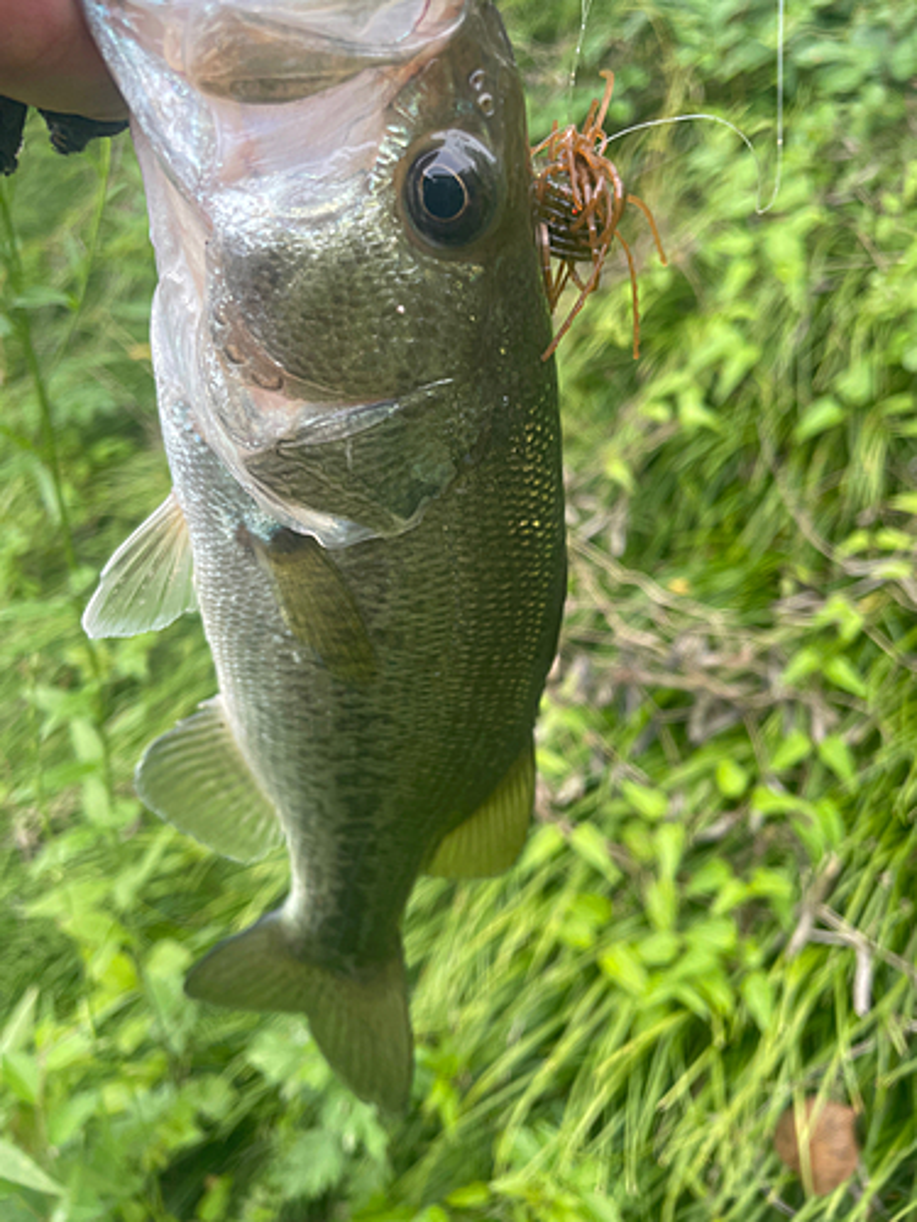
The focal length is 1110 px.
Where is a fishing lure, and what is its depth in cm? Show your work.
Position in the image: (583, 211)
Endpoints: (556, 348), (602, 74)
Apparent size = sqrt((602 - 556)^2 + (348 - 74)^2) = 278 px
Physical size: about 4.8 cm
Depth = focal length * physical size / apparent size = 1110 * 4.8 / 278 = 19.2 cm
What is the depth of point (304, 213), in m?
0.17
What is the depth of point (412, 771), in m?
0.22
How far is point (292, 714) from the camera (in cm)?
21.7
